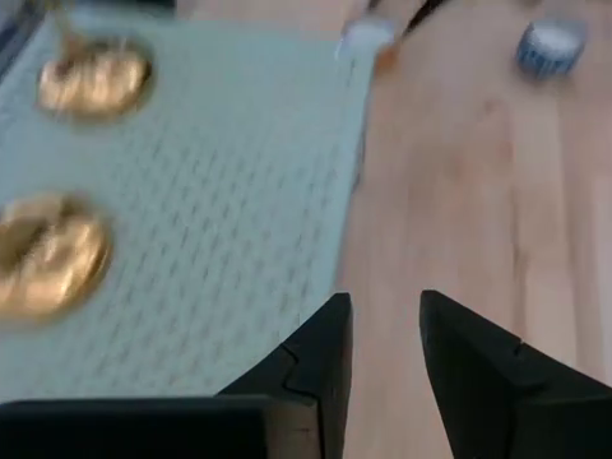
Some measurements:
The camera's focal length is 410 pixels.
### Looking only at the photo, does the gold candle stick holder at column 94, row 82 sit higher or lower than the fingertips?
Higher

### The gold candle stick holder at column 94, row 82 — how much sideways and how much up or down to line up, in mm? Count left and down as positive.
147, -57

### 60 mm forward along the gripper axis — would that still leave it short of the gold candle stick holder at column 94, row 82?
Yes

